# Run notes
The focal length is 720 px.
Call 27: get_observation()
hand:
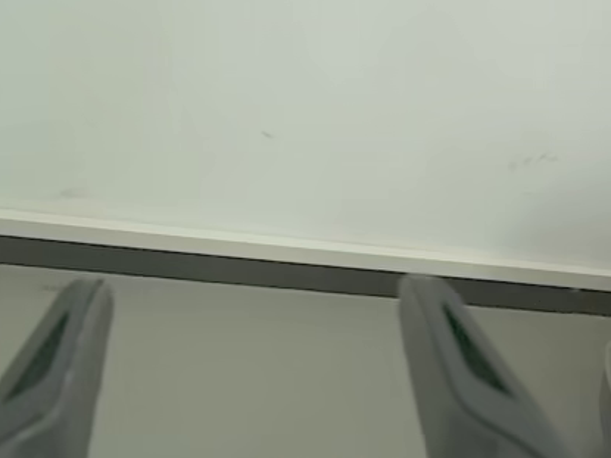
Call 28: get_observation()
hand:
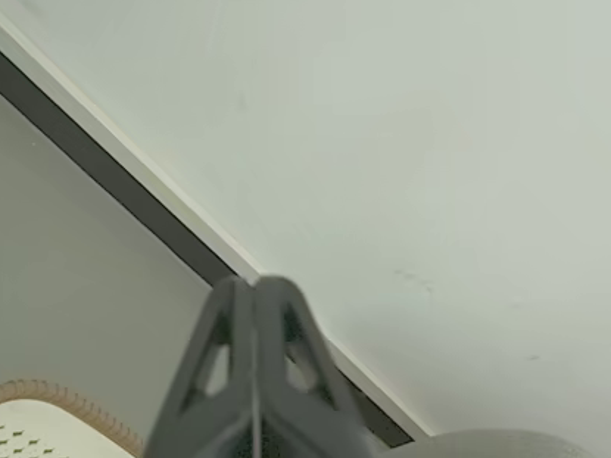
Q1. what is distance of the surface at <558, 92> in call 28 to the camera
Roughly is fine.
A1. 686 mm

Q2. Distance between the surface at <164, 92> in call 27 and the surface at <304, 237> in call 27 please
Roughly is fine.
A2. 239 mm

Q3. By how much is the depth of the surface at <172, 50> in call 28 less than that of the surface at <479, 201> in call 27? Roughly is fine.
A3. 143 mm

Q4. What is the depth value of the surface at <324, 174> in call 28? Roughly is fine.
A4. 764 mm

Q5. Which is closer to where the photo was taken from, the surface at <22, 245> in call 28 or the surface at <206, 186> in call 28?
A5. the surface at <22, 245> in call 28

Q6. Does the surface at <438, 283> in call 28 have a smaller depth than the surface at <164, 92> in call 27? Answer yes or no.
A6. no

